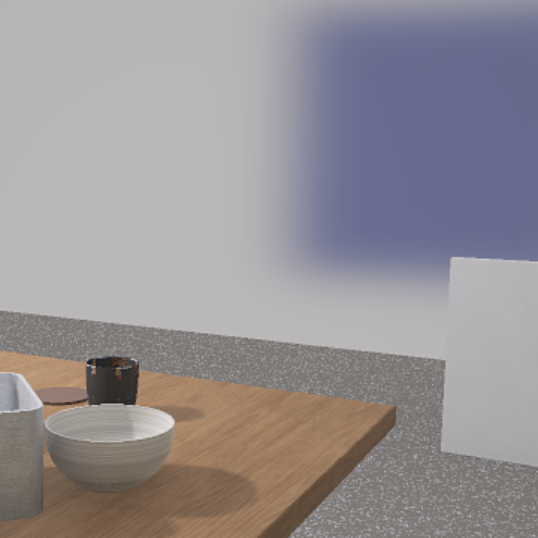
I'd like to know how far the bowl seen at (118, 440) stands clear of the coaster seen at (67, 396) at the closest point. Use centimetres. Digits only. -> 23.7
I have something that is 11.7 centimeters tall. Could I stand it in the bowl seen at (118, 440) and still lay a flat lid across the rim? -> No
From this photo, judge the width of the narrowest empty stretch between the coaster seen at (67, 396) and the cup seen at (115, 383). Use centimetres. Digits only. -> 3.6
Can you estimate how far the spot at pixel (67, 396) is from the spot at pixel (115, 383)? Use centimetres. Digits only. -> 12.9
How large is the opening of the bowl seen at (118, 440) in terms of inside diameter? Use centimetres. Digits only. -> 12.5
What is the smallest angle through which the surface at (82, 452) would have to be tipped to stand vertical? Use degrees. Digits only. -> 5
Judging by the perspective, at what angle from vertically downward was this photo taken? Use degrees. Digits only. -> 84
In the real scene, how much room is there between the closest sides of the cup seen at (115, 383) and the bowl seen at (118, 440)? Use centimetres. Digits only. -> 15.2
